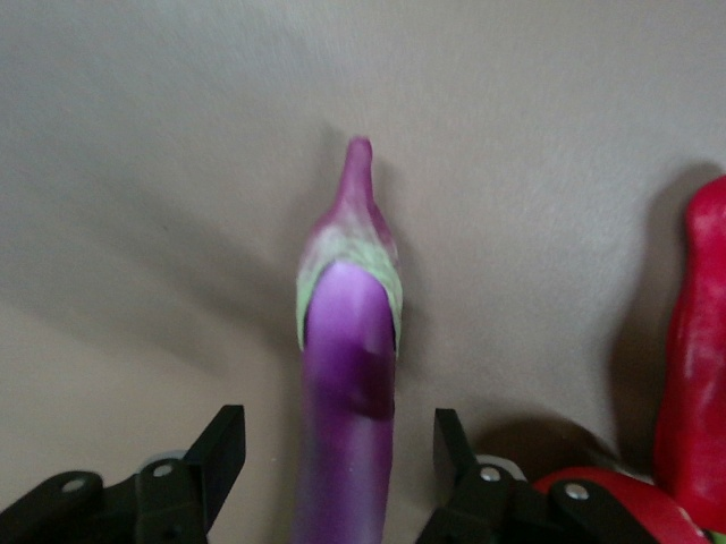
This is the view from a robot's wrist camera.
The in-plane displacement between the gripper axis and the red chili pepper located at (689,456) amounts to thirteen centimetres to the right and zero centimetres down.
